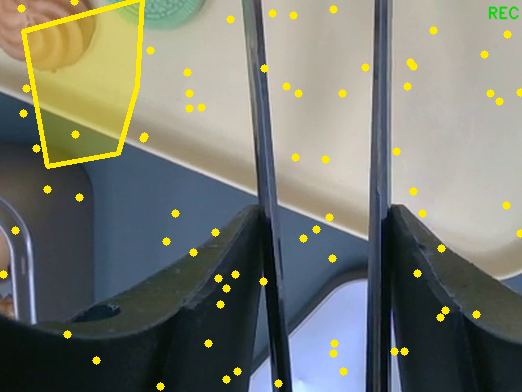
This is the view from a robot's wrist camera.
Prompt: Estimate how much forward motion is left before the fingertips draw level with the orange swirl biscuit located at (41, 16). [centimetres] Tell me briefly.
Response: Around 9.0cm to go.

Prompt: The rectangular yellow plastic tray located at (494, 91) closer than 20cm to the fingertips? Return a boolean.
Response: true

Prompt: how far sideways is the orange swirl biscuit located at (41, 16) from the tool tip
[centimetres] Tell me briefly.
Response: Should be 11.5cm left.

